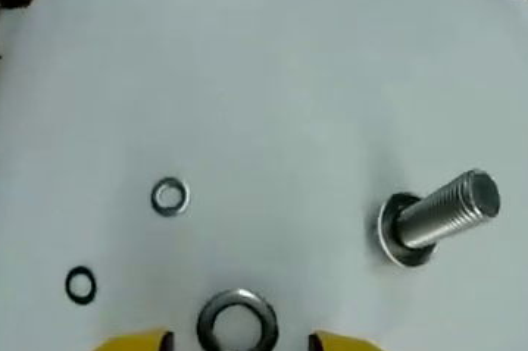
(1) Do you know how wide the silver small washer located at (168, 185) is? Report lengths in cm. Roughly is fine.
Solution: Approximately 2 cm
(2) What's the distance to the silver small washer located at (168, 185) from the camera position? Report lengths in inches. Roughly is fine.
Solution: Approximately 6 in
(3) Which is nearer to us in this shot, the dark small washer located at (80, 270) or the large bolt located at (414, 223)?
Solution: The large bolt
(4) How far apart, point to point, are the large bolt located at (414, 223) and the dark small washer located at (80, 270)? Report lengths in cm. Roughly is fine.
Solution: Approximately 15 cm
